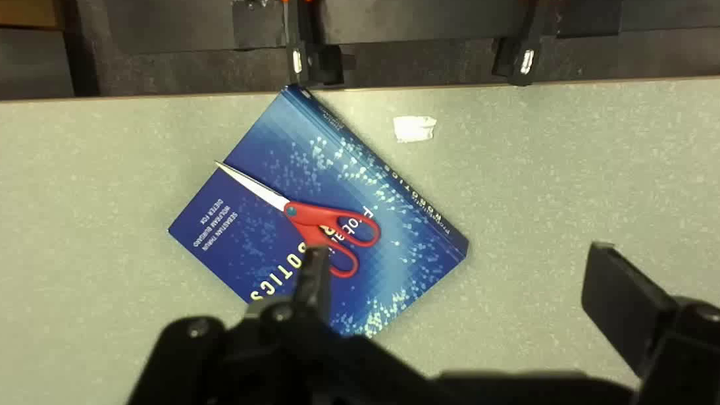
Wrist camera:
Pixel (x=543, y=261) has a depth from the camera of 19.2 in.
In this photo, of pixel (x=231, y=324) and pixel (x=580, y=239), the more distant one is pixel (x=231, y=324).
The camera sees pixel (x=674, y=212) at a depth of 17.8 in.
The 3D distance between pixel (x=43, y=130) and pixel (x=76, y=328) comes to 10.2 in.
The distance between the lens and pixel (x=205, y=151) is 20.7 in.
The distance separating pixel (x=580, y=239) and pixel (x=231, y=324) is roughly 15.9 in.
